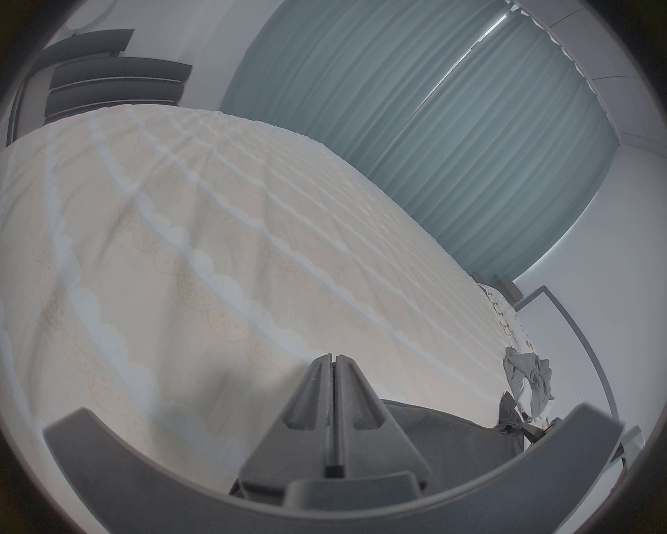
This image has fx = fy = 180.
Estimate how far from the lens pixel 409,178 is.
Approximately 1177 millimeters.
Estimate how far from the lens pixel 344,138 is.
Approximately 1172 millimeters.
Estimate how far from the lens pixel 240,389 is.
Approximately 81 millimeters.
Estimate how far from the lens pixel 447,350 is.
Approximately 241 millimeters.
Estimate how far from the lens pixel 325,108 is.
Approximately 1092 millimeters.
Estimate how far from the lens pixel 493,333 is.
Approximately 550 millimeters.
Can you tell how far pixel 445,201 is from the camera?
Somewhere near 1165 millimeters.
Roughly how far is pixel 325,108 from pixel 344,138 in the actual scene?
About 288 millimeters.
